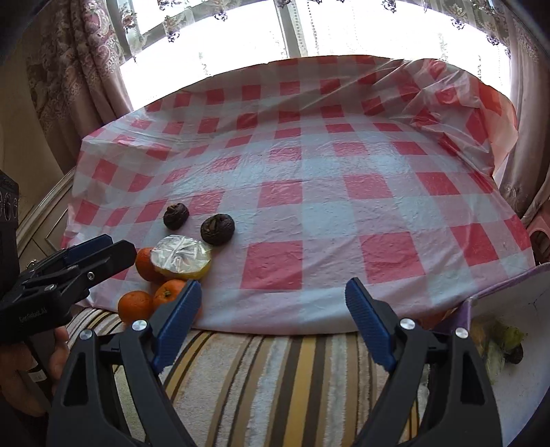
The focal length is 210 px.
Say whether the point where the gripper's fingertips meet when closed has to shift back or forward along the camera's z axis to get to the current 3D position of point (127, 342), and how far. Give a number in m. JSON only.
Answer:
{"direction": "back", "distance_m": 0.075}

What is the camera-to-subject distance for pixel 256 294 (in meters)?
0.178

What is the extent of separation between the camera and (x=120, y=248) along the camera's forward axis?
0.370 ft

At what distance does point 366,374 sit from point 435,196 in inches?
8.85

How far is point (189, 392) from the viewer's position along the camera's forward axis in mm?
105

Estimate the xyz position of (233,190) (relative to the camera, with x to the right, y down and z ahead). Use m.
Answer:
(-0.060, -0.053, 0.303)

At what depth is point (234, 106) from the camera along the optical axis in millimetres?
530

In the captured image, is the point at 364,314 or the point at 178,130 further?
the point at 178,130

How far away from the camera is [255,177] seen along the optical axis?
316 millimetres

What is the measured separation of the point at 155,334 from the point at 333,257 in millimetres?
160

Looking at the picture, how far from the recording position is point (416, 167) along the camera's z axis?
0.856 feet

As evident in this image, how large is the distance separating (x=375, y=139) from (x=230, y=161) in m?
0.278

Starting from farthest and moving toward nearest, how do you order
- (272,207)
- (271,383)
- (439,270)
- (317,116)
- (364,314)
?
(317,116), (272,207), (439,270), (271,383), (364,314)

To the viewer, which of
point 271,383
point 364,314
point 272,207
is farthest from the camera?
point 272,207

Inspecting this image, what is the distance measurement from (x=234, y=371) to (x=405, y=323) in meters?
0.117

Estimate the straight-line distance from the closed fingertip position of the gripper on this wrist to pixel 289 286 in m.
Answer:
0.052

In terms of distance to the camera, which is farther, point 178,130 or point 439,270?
point 178,130

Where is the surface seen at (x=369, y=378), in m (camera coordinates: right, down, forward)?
(0.066, 0.104, 0.107)

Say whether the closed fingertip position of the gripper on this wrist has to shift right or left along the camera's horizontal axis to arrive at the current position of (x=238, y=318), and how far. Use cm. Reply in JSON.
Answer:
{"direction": "left", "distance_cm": 3.1}

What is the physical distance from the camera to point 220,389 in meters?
0.108

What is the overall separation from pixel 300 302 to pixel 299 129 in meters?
0.392

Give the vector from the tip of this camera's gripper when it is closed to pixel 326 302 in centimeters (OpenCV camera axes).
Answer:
(4.0, 2.4, 2.9)

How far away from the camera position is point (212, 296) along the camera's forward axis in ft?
0.605

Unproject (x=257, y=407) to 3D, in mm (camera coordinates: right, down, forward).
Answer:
(-11, 113, 96)

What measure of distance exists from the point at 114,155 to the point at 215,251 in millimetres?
426

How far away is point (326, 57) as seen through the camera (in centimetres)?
44.9
